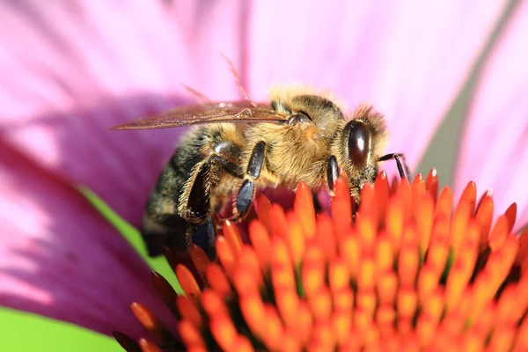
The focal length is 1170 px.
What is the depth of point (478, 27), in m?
0.071
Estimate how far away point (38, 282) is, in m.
0.061
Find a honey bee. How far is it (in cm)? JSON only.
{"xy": [256, 160], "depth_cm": 5.5}
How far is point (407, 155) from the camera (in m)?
0.070
